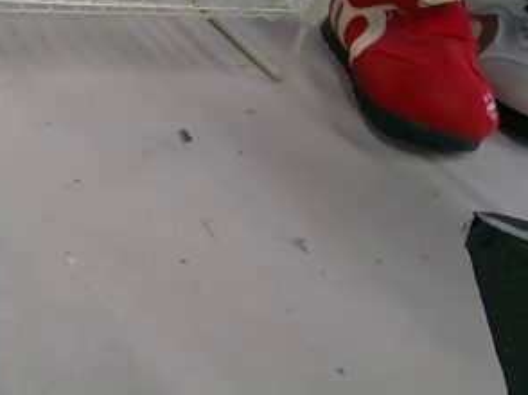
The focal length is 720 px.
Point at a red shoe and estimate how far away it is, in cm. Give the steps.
Location: (397, 27)
Edge pixels: (345, 66), (471, 28)
Apparent span = sqrt((471 - 345)^2 + (66 - 28)^2) = 132 px
Actual span ≈ 6.6 cm
Depth = focal length * actual span / apparent span = 720 * 6.6 / 132 = 36.0 cm
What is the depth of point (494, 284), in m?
0.09
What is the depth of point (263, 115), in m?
0.34
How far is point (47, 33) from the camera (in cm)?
35.4
